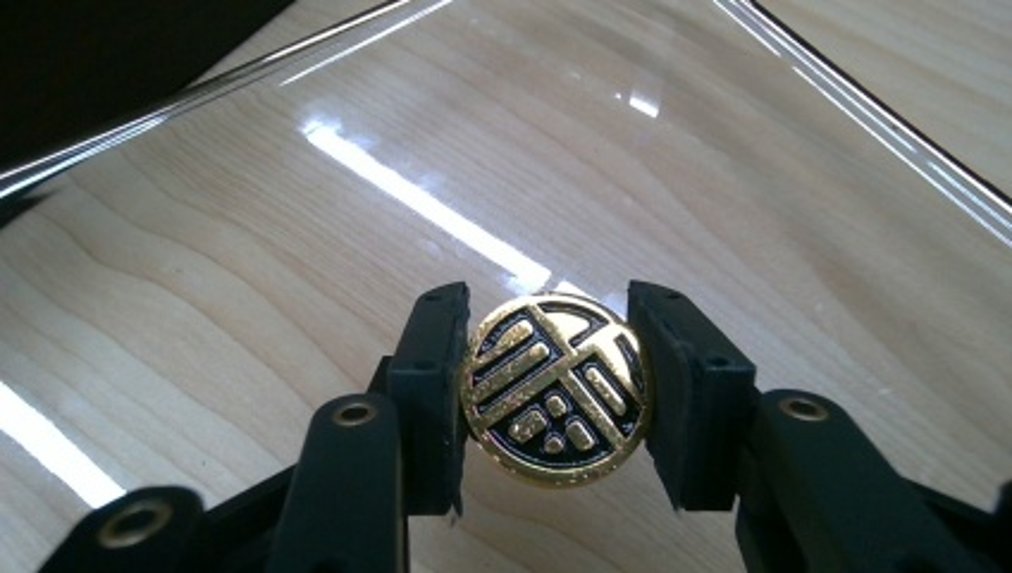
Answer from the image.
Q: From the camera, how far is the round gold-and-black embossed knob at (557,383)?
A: 9 centimeters
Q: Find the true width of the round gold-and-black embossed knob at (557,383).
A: 3 centimeters
